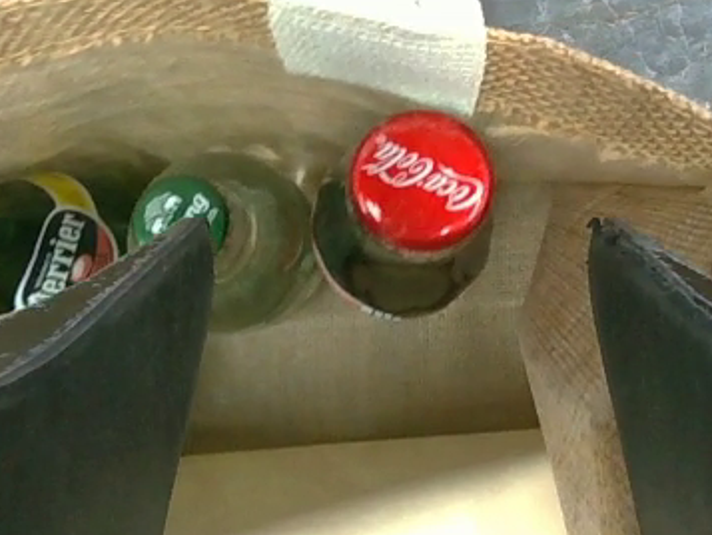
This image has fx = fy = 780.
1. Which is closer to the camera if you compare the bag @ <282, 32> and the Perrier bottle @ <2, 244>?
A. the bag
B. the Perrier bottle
A
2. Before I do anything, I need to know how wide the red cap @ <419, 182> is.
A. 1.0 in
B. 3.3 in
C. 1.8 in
A
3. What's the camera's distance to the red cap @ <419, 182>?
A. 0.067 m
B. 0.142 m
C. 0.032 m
B
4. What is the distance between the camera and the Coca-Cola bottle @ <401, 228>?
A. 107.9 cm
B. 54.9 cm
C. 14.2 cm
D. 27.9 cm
C
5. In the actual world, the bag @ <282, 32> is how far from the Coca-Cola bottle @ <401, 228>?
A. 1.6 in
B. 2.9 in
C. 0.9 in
A
